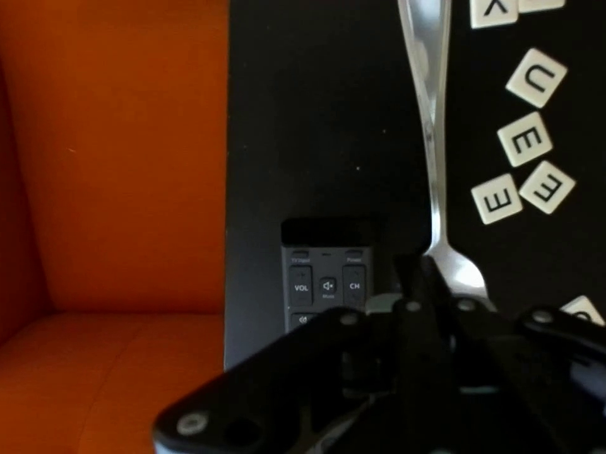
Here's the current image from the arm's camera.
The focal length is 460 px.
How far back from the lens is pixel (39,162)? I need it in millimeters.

~703 mm

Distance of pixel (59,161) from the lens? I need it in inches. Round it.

~27 in

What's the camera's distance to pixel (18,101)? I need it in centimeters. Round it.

~68 cm

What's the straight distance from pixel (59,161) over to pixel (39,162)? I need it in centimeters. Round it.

~3 cm

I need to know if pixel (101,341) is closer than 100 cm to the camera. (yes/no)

Yes

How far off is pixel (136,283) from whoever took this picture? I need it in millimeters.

~742 mm

